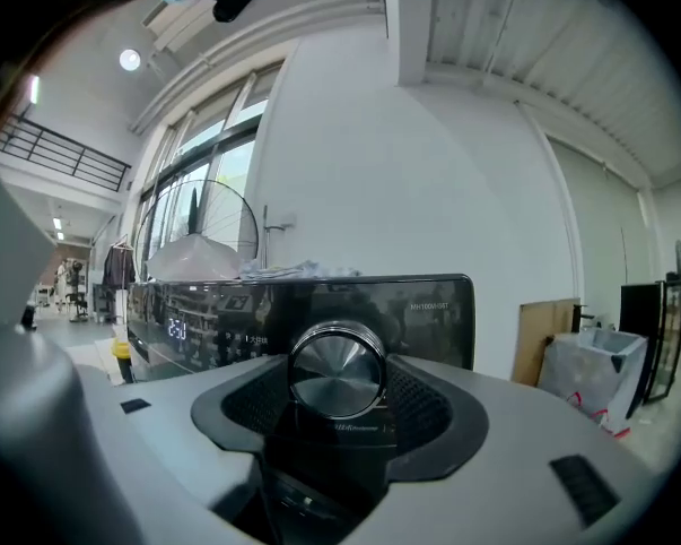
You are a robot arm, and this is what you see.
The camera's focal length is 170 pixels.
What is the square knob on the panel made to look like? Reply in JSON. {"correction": "The knob is round, not square", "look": "shiny brushed metal"}
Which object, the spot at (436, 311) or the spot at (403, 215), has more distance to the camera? spot at (403, 215)
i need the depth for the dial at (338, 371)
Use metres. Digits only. 0.092
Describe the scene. A grey gripper with dark pads is positioned around a round metallic knob on a glossy black appliance panel with a lit display. Behind it is a bright, high-ceilinged room with white walls, tall windows and an upper level with a railing. Dark clothing hangs at the left, and a pale bin-like container stands near a brown board at the right.
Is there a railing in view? Yes, at the upper left.
